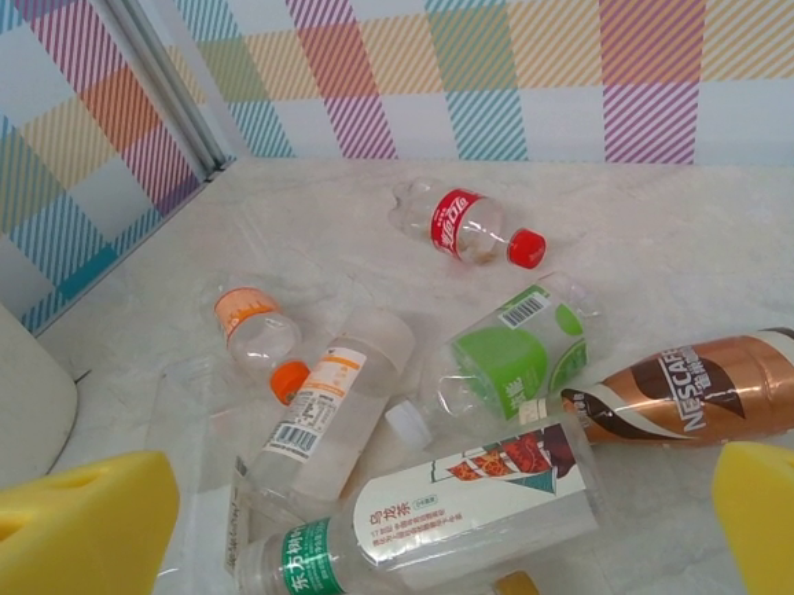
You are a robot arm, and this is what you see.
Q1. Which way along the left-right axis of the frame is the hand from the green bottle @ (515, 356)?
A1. Left.

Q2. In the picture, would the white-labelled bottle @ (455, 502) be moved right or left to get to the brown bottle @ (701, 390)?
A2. Right.

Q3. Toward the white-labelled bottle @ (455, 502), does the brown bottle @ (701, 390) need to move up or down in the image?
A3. Down.

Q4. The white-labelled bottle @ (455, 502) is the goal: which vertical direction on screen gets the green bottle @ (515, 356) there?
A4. Down.

